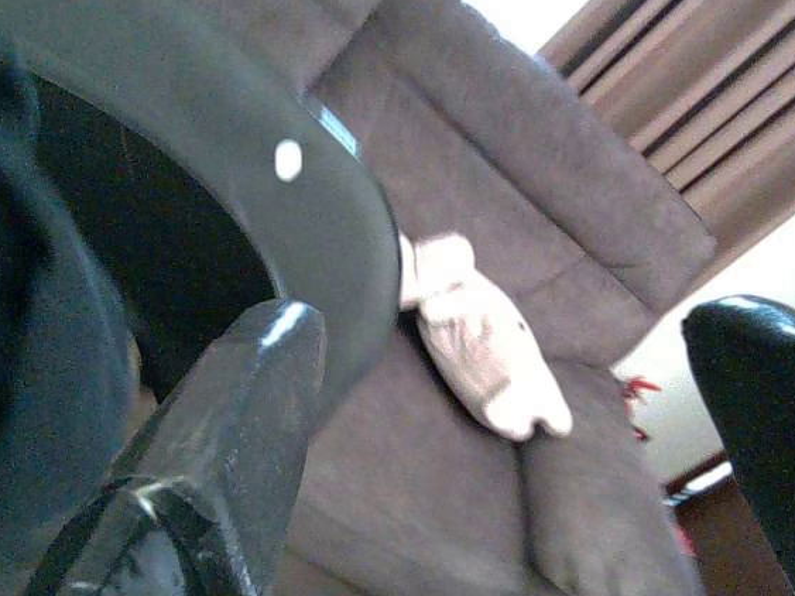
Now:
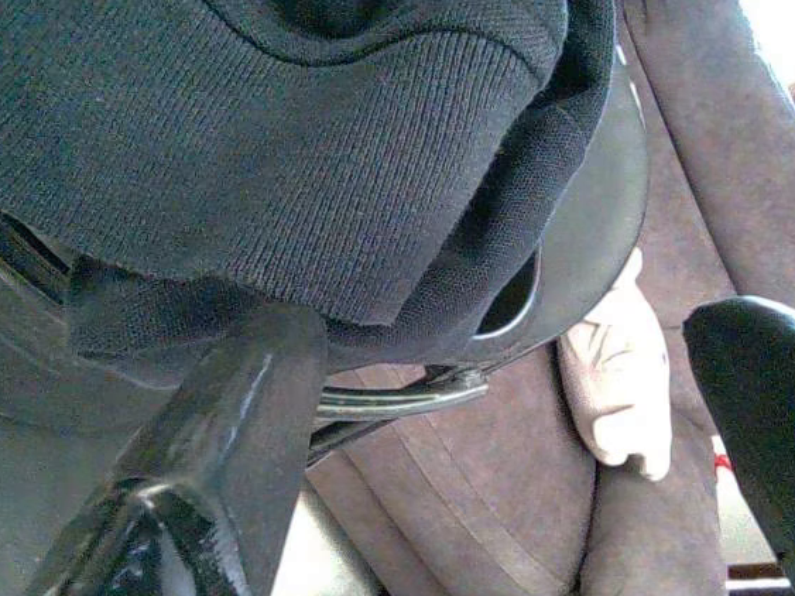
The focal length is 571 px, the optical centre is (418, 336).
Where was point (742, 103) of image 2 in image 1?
[501, 81]
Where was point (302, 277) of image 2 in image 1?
out of view
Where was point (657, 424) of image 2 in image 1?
[542, 383]
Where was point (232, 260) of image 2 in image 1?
out of view
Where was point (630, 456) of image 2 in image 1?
[534, 423]
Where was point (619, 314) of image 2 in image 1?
[469, 304]
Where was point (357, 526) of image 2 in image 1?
out of view
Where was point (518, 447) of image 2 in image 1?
[425, 461]
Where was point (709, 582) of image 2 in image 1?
[644, 503]
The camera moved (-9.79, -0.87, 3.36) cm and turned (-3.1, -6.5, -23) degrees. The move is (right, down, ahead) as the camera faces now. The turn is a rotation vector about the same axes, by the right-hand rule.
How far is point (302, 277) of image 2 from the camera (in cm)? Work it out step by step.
In image 1: out of view, so can't triangulate
Estimated depth ≈ 8.7 cm
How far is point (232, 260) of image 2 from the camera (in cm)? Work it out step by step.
In image 1: out of view, so can't triangulate
Estimated depth ≈ 8.6 cm
